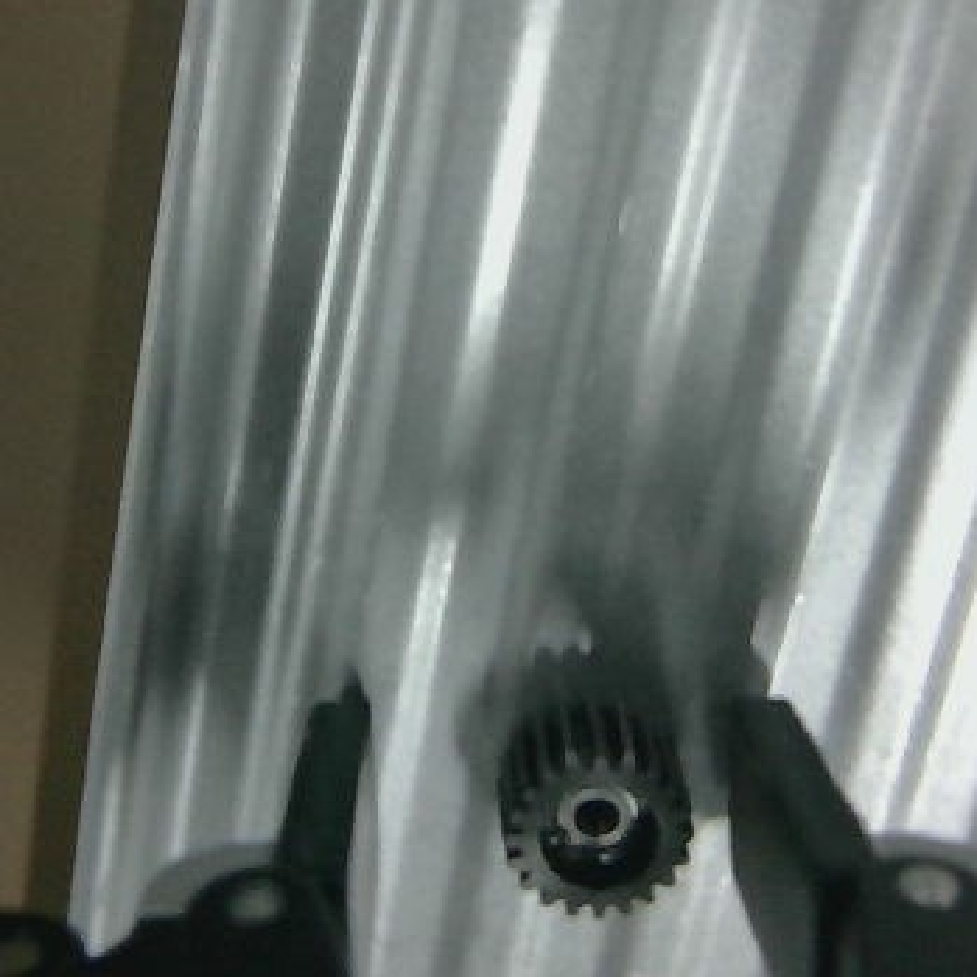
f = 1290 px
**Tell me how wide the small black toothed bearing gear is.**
That'd be about 21 mm.

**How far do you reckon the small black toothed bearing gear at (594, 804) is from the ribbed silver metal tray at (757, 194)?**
I'd say 70 mm.

